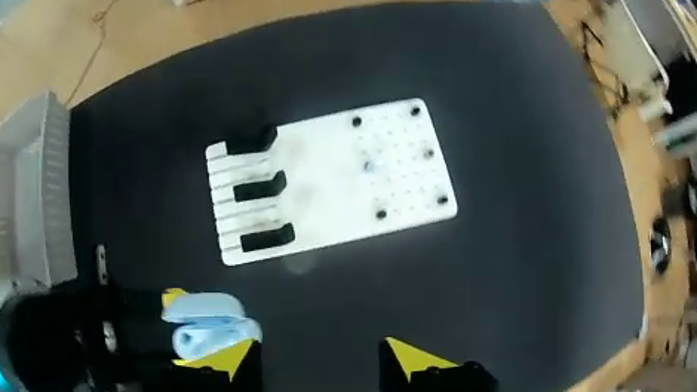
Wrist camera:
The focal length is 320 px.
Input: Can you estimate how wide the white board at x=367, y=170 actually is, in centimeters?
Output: Around 16.0 cm
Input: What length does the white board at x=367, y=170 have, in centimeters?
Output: Around 29.3 cm
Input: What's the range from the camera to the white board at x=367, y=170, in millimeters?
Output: Around 374 mm
